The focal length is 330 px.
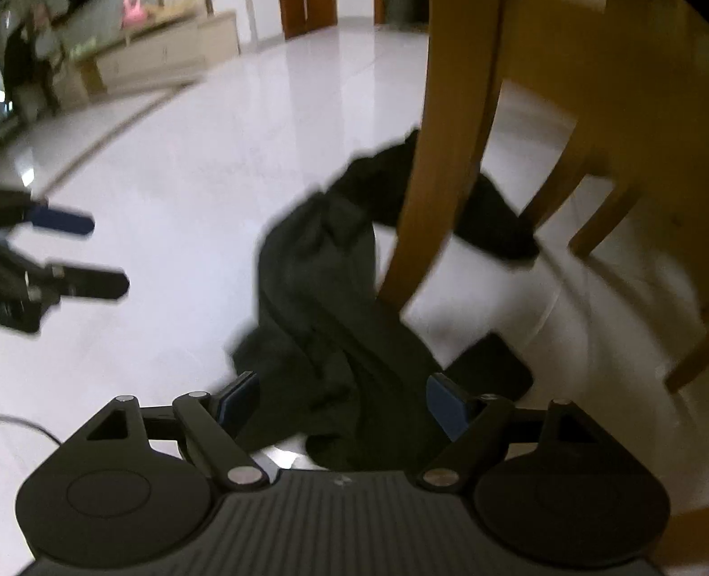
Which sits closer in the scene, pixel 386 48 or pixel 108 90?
pixel 386 48

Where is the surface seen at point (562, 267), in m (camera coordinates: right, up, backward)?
(0.354, 0.038, -0.487)

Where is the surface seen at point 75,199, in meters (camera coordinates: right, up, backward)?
(-0.953, 0.316, -0.815)

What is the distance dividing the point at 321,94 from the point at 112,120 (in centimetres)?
129.1

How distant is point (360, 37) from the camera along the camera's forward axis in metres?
1.789

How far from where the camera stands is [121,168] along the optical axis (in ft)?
2.885

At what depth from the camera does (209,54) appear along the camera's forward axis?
1449 millimetres

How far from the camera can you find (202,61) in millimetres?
1495

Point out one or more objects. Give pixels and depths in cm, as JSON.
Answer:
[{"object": "floor", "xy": [174, 153], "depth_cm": 87.5}]

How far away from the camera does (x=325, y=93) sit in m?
1.054

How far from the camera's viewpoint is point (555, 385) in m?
0.364

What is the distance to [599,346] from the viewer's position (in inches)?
14.88

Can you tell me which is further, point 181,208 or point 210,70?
point 210,70

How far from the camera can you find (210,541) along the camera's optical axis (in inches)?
1.42

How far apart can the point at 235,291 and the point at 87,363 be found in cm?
31.8

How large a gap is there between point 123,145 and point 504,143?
1338 millimetres

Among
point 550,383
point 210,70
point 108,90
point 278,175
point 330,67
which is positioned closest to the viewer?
point 550,383

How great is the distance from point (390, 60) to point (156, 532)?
1.735 m
